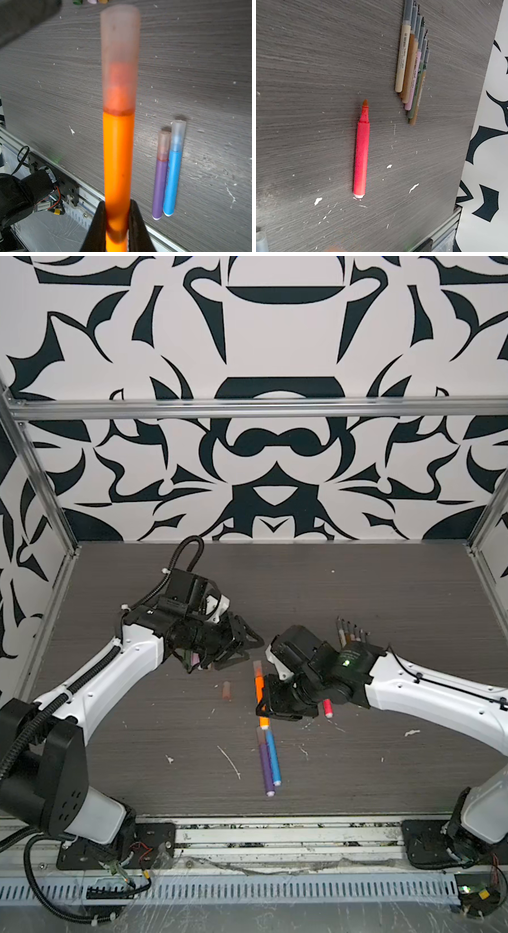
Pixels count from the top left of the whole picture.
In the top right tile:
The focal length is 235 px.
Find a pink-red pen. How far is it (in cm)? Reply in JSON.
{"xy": [361, 159], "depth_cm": 29.7}
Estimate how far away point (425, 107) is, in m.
0.414
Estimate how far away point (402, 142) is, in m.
0.385
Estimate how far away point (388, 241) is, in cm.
44.0
